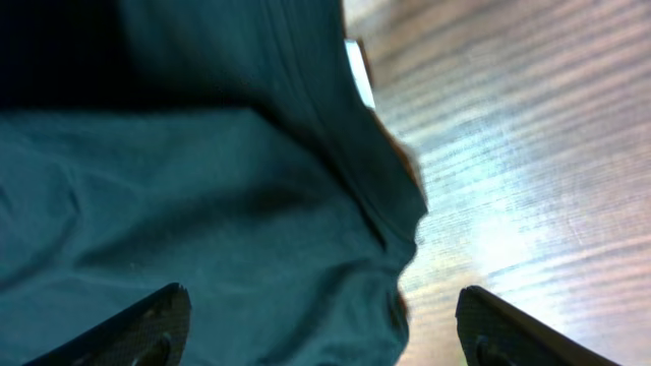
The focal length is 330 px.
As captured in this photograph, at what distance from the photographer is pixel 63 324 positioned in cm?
25.6

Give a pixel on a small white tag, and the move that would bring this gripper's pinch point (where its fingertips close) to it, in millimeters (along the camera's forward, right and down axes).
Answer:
[358, 70], offset (33, 14, -78)

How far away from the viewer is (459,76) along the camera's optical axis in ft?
0.408

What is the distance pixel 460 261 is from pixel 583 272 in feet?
0.207

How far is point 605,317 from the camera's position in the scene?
19.2cm

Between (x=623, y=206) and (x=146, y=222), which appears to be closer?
(x=623, y=206)

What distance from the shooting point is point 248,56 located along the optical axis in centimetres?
13.1

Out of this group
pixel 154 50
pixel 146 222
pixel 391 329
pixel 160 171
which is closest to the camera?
pixel 154 50

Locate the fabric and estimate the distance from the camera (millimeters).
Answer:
[203,203], 177 millimeters

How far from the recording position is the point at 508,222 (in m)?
0.162

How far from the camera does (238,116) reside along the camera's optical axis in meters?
0.144

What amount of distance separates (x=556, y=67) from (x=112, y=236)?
236 mm

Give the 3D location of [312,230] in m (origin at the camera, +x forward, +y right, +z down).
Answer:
(0.175, -0.005, 0.026)

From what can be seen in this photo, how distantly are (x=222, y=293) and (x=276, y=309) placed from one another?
0.037 m

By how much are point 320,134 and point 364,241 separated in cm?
6.4

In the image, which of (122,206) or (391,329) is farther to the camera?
(391,329)

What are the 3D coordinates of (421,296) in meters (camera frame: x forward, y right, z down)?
(0.206, 0.062, 0.072)

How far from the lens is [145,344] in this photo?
0.073 m

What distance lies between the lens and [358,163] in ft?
0.502
